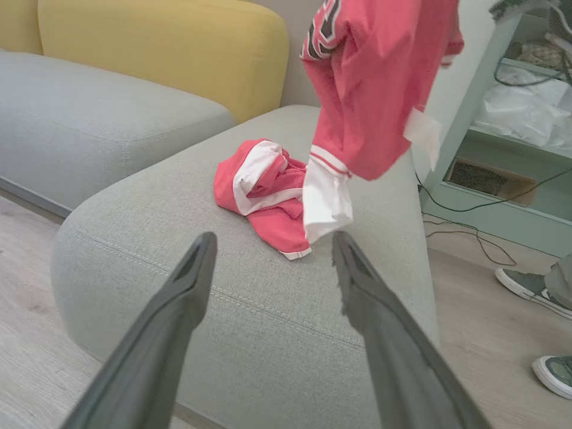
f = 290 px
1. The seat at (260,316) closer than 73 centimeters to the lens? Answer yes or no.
yes
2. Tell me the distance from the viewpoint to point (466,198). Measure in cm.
Somewhere near 128.6 centimeters.
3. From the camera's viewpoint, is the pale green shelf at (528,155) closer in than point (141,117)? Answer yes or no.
no
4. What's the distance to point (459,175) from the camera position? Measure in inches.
Looks like 51.7 inches.
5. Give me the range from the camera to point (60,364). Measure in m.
0.538 meters from the camera.
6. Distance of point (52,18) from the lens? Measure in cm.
120.9 centimeters from the camera.
